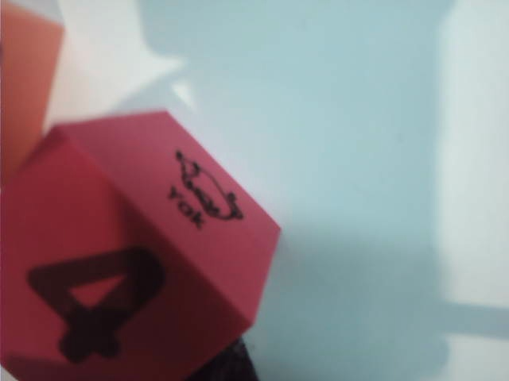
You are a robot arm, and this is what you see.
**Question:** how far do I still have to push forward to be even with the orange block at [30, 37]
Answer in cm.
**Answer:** 3.9 cm.

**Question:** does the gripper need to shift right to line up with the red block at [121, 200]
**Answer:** No.

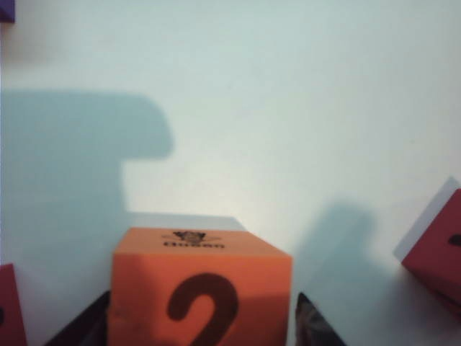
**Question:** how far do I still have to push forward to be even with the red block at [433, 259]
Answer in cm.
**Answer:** 4.7 cm.

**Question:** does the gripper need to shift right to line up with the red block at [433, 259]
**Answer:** Yes.

